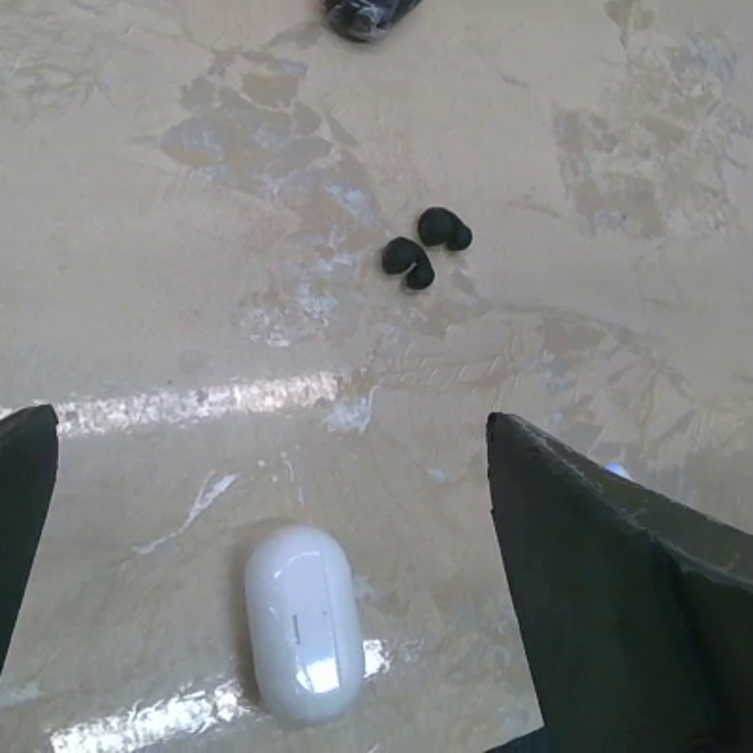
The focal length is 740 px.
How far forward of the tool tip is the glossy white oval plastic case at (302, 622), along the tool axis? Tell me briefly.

Looks like 0.6 cm.

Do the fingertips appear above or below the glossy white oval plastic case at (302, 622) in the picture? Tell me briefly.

In the picture, the fingertips are above the glossy white oval plastic case at (302, 622).

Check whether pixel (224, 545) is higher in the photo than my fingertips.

No.

